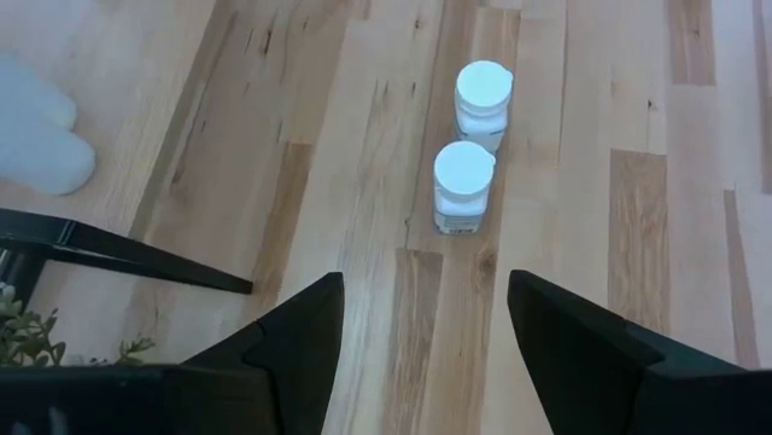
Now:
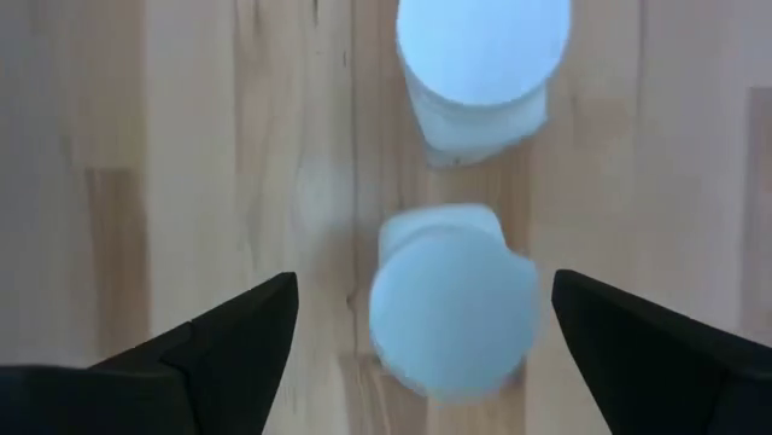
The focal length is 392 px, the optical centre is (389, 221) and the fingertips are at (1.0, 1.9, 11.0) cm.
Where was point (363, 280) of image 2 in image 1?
[417, 212]
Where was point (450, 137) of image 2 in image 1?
[471, 126]
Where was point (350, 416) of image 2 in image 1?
[396, 282]
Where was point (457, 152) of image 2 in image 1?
[473, 135]
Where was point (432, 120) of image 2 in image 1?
[464, 119]
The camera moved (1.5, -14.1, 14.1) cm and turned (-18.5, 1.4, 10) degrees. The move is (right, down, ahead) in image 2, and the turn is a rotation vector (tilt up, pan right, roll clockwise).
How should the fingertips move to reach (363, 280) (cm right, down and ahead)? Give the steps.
In image 1: (417, 212)
Lens distortion: small
Corrected for the turn = (417, 212) rotated by (18.5, -1.4, -10) degrees = (395, 76)
Disparity in y = 76 - 280 = -204 px
Pixels from centre = 76 - 221 = -145 px
Depth = (focal length × move down - pixels from centre × move ahead) / disparity = (392 × (-14.1) - (-145) × 14.1) / (-204) = (-5527.2 - (-2044.5)) / (-204) = -3482.7 / (-204) = 17.1 cm
Right of the camera = (x - centre x) × depth / focal length = (363 - 389) × 17.1 / 392 = -1.1 cm
Down from the camera = (y - centre y) × depth / focal length = (280 - 221) × 17.1 / 392 = 2.6 cm
From the fingertips = (right, down, depth) - fingertips = (-1.1, 2.6, 17.1) - (1.0, 1.9, 11.0) = (-2.1, 0.7, 6.1) cm
Between the fingers? no
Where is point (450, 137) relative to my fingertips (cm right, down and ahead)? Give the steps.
In image 1: (471, 126)
Lens distortion: small
Corrected for the turn = (471, 126) rotated by (18.5, -1.4, -10) degrees = (440, -39)
Disparity in y = -39 - 137 = -176 px
Pixels from centre = -39 - 221 = -260 px
Depth = (focal length × move down - pixels from centre × move ahead) / disparity = (392 × (-14.1) - (-260) × 14.1) / (-176) = (-5527.2 - (-3666)) / (-176) = -1861.2 / (-176) = 10.6 cm
Right of the camera = (x - centre x) × depth / focal length = (450 - 389) × 10.6 / 392 = 1.6 cm
Down from the camera = (y - centre y) × depth / focal length = (137 - 221) × 10.6 / 392 = -2.3 cm
From the fingertips = (right, down, depth) - fingertips = (1.6, -2.3, 10.6) - (1.0, 1.9, 11.0) = (0.6, -4.2, -0.4) cm
Between the fingers? no
